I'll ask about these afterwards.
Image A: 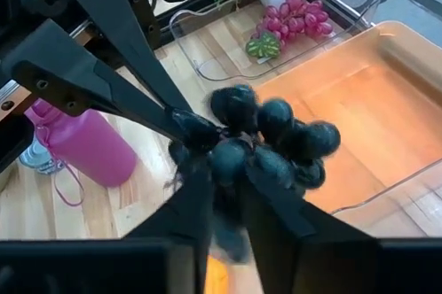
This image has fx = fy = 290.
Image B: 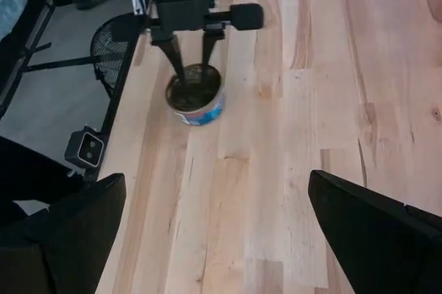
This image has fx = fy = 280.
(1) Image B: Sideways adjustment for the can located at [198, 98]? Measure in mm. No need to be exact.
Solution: Left 9 millimetres.
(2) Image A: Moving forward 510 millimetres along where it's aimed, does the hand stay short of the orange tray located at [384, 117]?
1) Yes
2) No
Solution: 2
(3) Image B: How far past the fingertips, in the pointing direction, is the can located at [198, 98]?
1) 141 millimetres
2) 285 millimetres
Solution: 2
